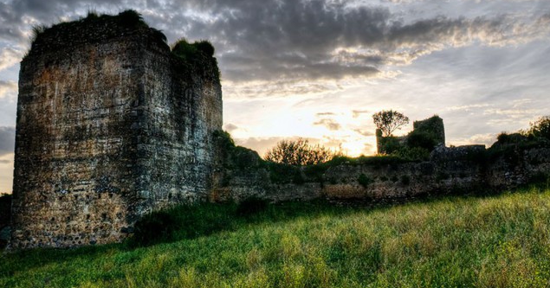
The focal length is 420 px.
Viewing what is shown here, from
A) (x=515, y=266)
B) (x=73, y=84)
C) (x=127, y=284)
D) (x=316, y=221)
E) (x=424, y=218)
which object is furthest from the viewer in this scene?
(x=73, y=84)

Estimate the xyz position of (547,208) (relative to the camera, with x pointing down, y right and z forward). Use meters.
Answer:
(1.35, 5.75, 8.72)

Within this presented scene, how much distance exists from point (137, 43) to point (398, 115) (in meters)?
38.4

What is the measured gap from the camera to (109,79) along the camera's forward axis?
14.9 m

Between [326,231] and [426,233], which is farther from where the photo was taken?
[326,231]

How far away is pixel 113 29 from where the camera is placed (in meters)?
15.2

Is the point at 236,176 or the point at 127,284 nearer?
the point at 127,284

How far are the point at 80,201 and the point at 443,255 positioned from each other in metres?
12.1

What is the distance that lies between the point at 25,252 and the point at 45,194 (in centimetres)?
205

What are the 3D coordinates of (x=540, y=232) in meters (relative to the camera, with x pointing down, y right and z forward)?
(1.48, 4.45, 6.93)

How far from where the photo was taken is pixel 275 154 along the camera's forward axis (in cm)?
4854

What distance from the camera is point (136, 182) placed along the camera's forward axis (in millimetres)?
13945

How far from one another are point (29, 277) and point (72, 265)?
987 millimetres

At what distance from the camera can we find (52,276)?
10392 mm

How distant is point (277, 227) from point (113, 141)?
20.9 feet

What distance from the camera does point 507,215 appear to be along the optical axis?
346 inches

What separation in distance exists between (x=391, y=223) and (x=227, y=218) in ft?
25.1

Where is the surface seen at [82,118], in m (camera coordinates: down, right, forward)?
(-0.89, -6.80, 14.93)

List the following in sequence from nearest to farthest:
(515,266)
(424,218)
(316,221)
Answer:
1. (515,266)
2. (424,218)
3. (316,221)

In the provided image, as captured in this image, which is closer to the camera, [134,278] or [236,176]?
[134,278]

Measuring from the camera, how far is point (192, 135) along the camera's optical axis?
667 inches

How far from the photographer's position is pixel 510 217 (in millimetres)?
8456

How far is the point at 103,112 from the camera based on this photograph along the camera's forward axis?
14684mm
